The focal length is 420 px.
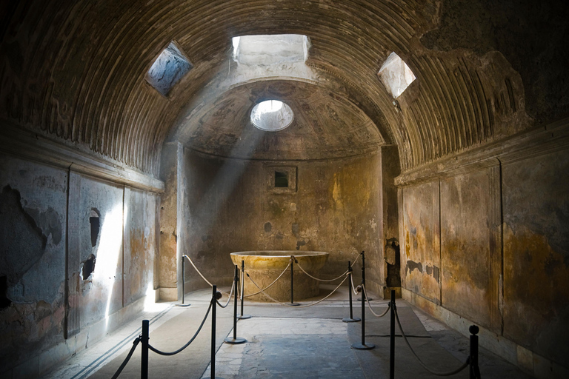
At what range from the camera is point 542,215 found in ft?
18.1

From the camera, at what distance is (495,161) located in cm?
669

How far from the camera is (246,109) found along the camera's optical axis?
44.5 ft

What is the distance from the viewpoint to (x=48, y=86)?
19.5ft

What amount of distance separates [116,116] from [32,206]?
3252 mm

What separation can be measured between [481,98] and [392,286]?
6.21 m

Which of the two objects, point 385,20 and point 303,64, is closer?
point 385,20

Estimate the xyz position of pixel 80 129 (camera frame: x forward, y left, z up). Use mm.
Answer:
(7109, 3434, 1004)

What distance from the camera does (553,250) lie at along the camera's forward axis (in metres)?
5.27

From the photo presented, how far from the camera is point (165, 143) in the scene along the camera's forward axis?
37.7ft

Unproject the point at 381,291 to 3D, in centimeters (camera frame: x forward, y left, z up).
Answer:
(1164, -266, -281)

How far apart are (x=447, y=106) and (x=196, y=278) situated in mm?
8791

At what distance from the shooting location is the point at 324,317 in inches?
361

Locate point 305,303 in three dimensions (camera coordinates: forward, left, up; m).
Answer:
(10.83, -0.54, -2.91)

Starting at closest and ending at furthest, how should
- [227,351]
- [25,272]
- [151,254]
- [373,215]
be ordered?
[25,272] < [227,351] < [151,254] < [373,215]

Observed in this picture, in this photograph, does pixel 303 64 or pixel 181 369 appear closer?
pixel 181 369

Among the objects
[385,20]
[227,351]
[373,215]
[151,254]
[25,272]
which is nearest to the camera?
[25,272]

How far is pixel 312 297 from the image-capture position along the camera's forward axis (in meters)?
11.6

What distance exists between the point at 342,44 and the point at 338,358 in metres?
6.83

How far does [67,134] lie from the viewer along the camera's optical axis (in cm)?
666

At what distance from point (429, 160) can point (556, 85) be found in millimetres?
4439

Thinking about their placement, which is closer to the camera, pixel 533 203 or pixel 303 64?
pixel 533 203

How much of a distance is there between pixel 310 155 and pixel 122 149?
23.9ft
